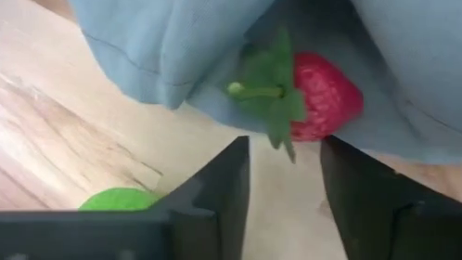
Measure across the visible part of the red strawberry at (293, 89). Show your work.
Real size ≈ 3.5 cm
Edges: (261, 50), (329, 134)
Size in the image = √((329 - 261)² + (134 - 50)²) = 108 px
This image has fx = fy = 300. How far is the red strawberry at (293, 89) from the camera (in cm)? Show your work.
Depth = focal length · real size / size in the image = 300 · 3.5 / 108 = 9.7 cm
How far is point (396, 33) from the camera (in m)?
0.080
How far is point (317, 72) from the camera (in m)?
0.095
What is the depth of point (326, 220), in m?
0.120
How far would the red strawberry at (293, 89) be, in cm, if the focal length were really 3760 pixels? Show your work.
Depth = focal length · real size / size in the image = 3760 · 3.5 / 108 = 121.9 cm
